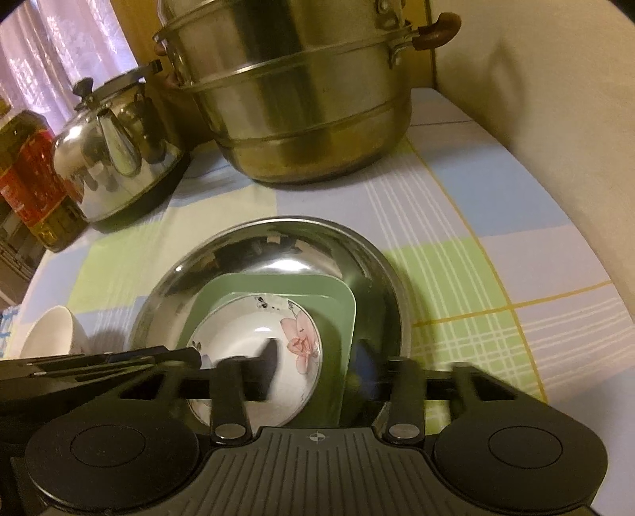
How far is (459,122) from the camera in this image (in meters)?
0.350

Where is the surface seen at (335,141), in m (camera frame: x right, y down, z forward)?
(0.019, -0.130, 0.271)

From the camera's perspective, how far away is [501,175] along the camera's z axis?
0.879 feet

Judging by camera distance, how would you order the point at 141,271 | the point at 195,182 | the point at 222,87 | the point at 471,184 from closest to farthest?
the point at 222,87
the point at 471,184
the point at 141,271
the point at 195,182

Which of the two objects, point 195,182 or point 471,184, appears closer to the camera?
point 471,184

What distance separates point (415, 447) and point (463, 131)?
0.404 metres

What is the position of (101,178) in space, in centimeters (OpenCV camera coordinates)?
(-31.0, -13.9, 33.0)

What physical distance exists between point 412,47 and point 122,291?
0.412 m

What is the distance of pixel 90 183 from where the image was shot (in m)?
0.333

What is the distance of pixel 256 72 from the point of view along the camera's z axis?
21.5cm

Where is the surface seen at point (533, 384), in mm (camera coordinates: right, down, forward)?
(144, 73, 148)

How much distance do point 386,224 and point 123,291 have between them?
0.307 m

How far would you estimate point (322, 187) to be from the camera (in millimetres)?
318

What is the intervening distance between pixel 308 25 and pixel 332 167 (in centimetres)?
15.0

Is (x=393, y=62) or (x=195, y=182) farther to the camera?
(x=195, y=182)

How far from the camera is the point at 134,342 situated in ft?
0.674

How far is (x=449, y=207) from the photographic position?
25.8cm

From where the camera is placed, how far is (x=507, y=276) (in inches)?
7.88

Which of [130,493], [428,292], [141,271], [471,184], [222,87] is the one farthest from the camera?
[141,271]

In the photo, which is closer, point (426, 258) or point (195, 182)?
point (426, 258)

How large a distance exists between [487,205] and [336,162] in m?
0.159

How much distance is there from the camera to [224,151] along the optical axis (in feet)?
1.083

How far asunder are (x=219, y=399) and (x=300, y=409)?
0.090 m
